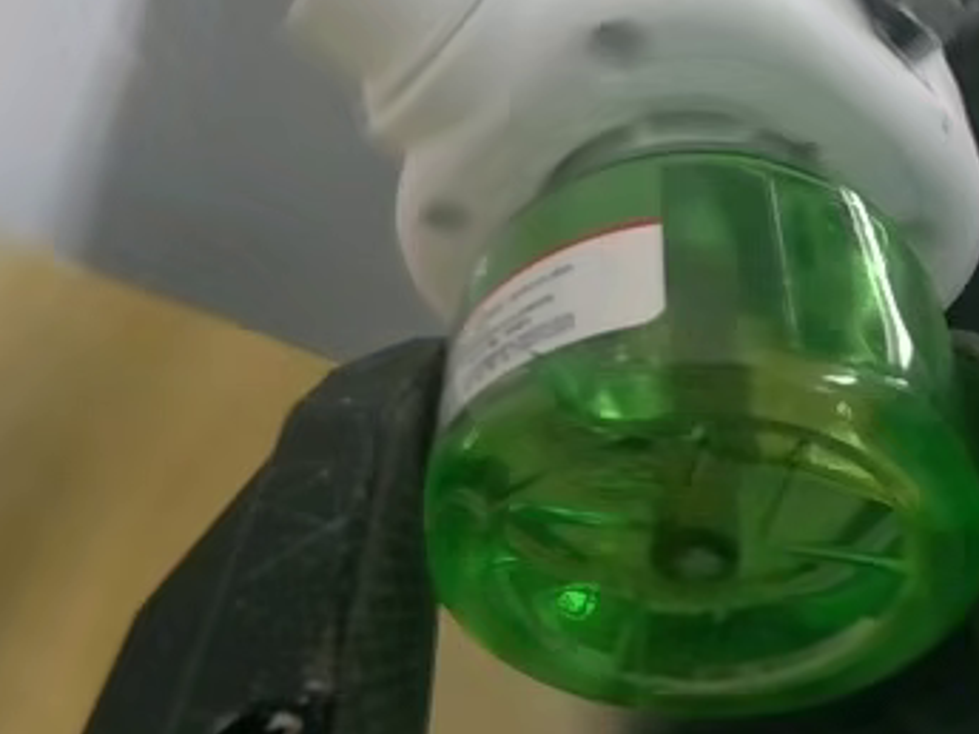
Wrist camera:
What's the depth to the squat green translucent bottle located at [710, 504]?
1. 15.7 centimeters 2. 7.7 centimeters
2
narrower than 2 centimeters, the squat green translucent bottle located at [710, 504]?
1. No 2. Yes
1
